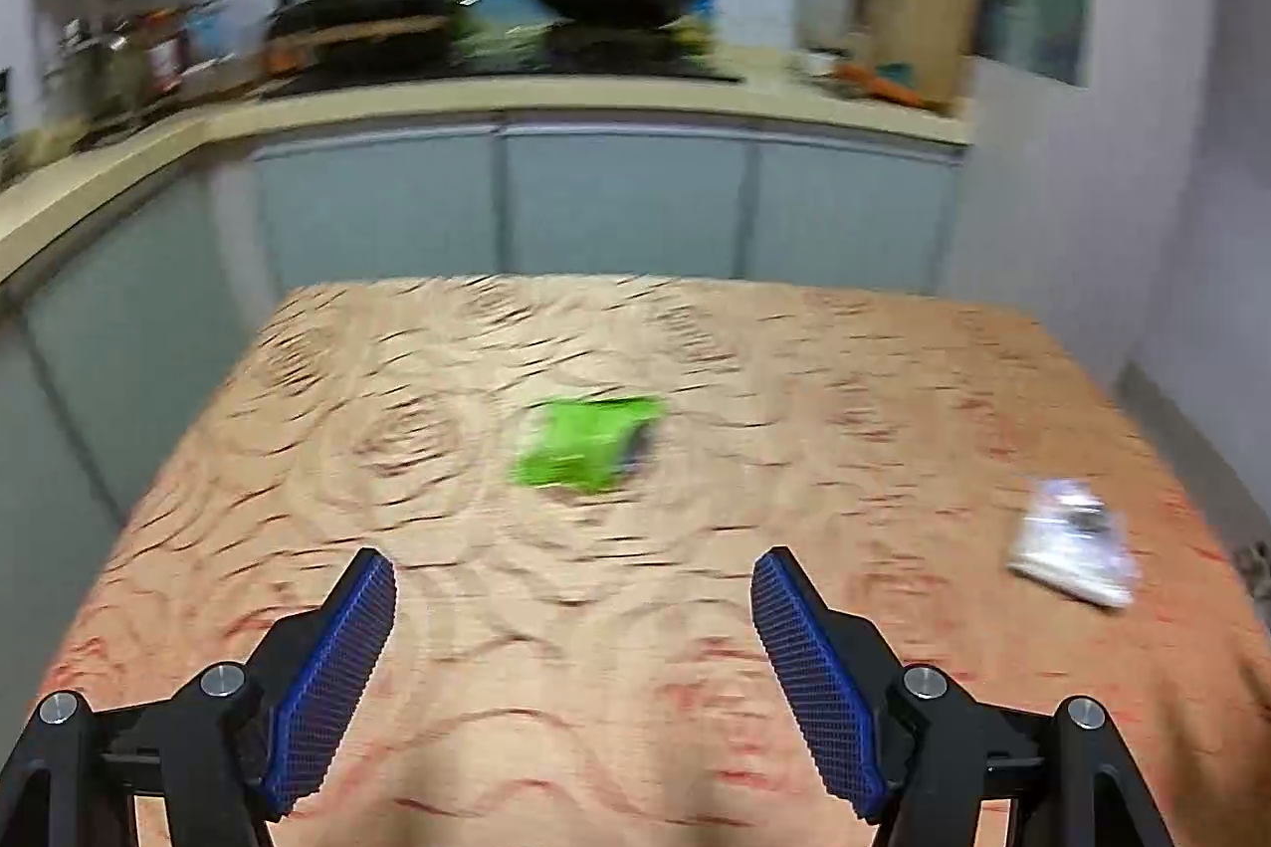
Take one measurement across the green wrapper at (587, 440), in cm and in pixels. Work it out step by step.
Real span ≈ 4.7 cm
Opposite edges: (587, 397), (589, 494)
Span in pixels = √((589 − 587)² + (494 − 397)²) = 97 px
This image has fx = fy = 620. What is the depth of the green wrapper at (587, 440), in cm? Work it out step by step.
Distance = focal length × real span / span in pixels = 620 × 4.7 / 97 = 30.0 cm
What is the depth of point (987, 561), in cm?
23.9
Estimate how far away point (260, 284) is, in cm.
86.2
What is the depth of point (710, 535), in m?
0.262
